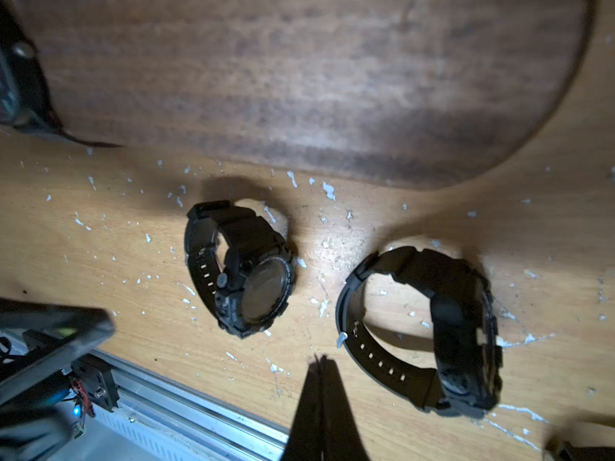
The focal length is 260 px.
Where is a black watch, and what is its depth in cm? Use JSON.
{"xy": [457, 389], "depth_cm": 9.4}
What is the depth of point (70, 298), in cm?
32.1
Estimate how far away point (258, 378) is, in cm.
21.9
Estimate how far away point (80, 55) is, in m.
0.081
